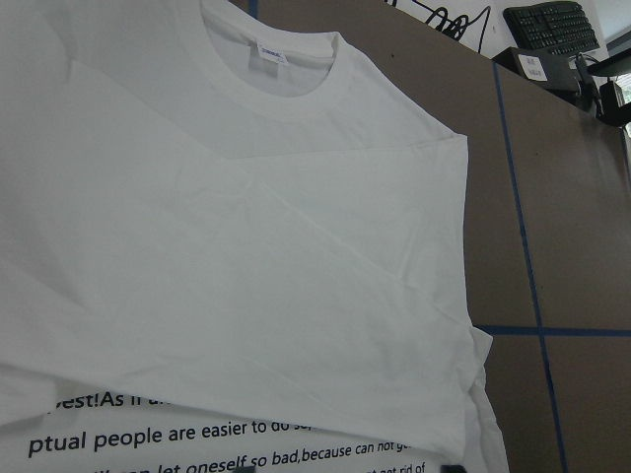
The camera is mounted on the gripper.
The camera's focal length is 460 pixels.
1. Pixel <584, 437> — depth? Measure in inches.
22.3 in
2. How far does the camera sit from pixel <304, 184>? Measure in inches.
16.4 in
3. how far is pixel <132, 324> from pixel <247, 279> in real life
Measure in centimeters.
9.2 cm
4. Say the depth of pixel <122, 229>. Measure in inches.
12.4 in
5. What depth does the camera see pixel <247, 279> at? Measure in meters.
0.358 m
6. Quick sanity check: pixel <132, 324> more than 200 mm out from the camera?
Yes
